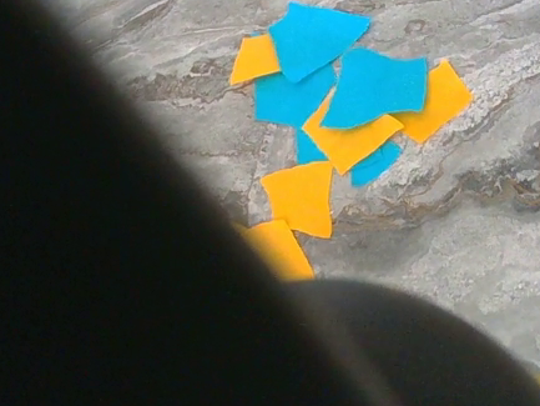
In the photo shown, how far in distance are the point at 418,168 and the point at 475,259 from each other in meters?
0.064

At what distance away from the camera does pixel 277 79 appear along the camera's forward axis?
1.185 feet

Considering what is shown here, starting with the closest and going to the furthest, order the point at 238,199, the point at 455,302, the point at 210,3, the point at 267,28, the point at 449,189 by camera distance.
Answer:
the point at 455,302, the point at 449,189, the point at 238,199, the point at 267,28, the point at 210,3

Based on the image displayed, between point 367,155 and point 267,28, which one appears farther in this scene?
point 267,28

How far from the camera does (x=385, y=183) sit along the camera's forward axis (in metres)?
0.295

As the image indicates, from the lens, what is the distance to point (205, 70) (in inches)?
15.81

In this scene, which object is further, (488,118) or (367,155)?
(367,155)

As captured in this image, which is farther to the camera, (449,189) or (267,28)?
(267,28)

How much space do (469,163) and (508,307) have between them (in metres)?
0.084

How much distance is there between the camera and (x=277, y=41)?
36.9cm

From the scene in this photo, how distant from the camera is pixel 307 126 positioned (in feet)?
1.099

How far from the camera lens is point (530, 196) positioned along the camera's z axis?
253 mm

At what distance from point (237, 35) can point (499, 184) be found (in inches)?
9.54

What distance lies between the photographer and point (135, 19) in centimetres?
46.9

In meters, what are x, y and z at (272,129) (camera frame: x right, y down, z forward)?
(0.002, -0.053, 0.349)

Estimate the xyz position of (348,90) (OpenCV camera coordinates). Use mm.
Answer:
(53, -76, 322)

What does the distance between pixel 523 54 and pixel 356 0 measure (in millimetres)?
132

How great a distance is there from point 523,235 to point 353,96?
13.7 cm

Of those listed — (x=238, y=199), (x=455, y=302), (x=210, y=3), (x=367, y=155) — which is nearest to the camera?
(x=455, y=302)

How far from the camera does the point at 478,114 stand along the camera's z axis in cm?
28.1

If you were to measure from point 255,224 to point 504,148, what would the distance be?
164 millimetres

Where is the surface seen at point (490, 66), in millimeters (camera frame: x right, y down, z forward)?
(138, -85, 286)

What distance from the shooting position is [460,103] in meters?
0.288
